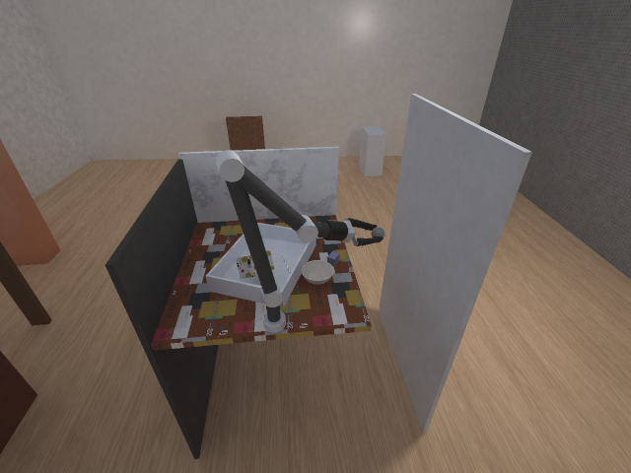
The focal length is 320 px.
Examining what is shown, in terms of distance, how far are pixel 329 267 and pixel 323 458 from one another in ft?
2.872

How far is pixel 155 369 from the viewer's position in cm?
106.8

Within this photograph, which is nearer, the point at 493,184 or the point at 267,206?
the point at 267,206

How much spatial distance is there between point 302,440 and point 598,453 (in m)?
1.332

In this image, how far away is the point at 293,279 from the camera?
1.208m

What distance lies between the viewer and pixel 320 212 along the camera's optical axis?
5.646 ft

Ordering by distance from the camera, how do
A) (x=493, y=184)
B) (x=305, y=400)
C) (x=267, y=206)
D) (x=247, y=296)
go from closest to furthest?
(x=267, y=206) < (x=493, y=184) < (x=247, y=296) < (x=305, y=400)

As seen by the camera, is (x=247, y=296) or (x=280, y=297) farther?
(x=247, y=296)

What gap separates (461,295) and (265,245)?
0.824 meters

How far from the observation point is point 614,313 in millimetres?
2139

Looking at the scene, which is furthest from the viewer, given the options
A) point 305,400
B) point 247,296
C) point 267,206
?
point 305,400

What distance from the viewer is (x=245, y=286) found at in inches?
45.02

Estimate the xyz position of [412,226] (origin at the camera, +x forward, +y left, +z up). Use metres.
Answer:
(1.494, -0.449, 0.048)

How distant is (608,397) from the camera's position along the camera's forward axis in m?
1.663

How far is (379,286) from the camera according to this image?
2367 millimetres

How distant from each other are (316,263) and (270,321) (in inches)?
13.42

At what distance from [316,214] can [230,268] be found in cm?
59.1

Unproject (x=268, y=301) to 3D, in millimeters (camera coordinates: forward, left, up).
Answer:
(976, 141, -195)

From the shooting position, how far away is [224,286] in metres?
1.178

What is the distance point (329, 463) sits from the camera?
4.648 ft

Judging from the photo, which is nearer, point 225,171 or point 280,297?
point 225,171

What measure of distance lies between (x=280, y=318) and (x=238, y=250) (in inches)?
17.00

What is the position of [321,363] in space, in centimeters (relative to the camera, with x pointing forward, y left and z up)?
(183.4, -3.6, -71.9)
